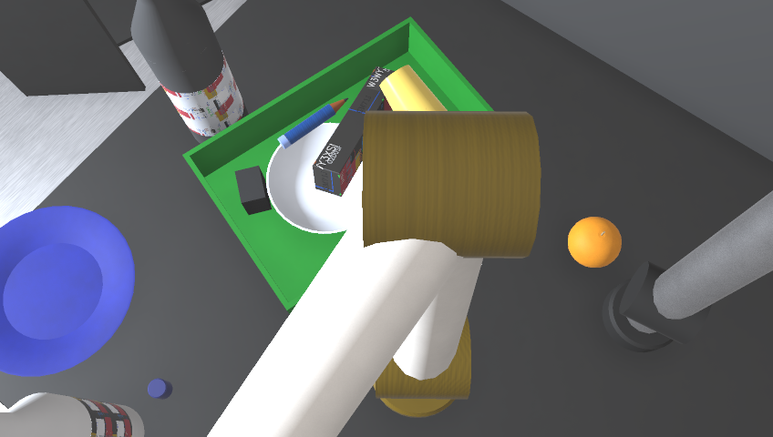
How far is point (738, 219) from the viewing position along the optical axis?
0.568 meters

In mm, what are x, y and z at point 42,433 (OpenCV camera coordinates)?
(-321, 201, 594)

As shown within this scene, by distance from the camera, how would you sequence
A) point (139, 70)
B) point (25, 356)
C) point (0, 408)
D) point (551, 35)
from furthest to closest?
point (139, 70), point (0, 408), point (551, 35), point (25, 356)

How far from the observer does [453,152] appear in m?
0.358

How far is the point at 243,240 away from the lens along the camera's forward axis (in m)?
0.810

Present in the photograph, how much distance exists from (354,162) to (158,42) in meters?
0.271

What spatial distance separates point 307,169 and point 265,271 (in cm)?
18.7

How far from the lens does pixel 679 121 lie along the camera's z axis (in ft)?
3.109

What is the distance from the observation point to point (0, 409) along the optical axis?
145.3 cm

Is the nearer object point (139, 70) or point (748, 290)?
point (748, 290)

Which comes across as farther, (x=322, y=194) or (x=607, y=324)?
(x=322, y=194)

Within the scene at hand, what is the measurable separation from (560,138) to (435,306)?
0.538m

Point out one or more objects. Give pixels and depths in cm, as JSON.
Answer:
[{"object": "plate", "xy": [60, 289], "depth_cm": 86.3}, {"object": "cylinder", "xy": [159, 389], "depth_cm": 79.7}]

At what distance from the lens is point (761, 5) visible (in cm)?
74.1

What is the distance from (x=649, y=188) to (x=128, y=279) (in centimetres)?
73.6

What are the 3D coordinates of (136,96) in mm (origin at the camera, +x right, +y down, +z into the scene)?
(-681, -331, 1730)

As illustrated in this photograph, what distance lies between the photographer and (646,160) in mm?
926

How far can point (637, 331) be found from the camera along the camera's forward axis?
80.6cm
